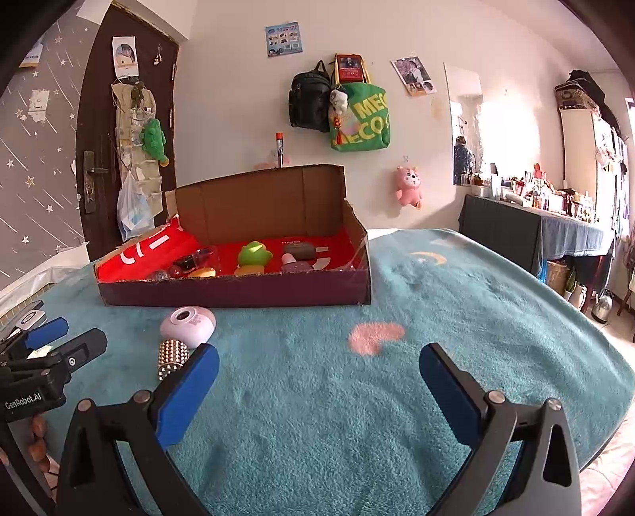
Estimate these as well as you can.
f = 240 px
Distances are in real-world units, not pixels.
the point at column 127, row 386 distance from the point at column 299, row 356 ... 14.5 cm
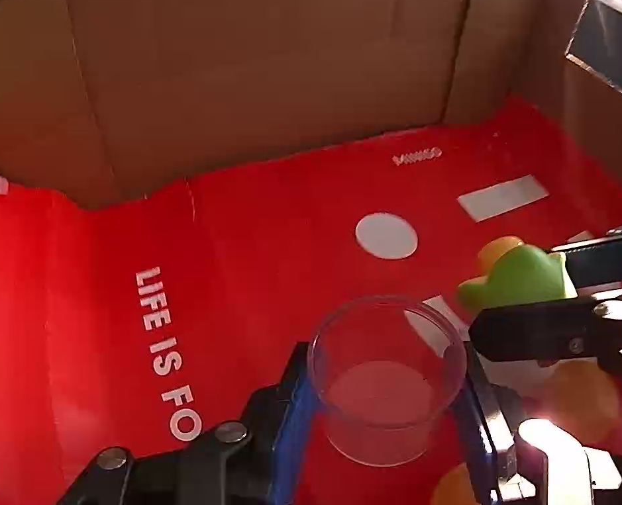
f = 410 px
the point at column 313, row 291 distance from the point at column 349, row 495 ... 8.9 cm
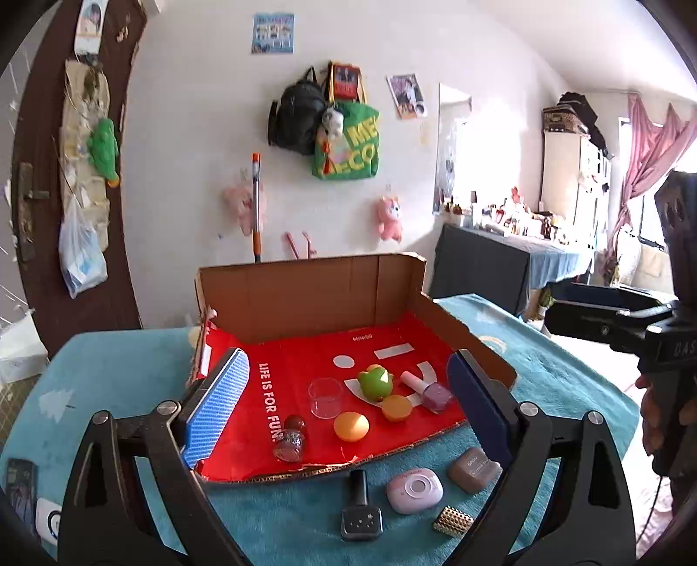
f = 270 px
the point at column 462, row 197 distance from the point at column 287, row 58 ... 136.1 cm
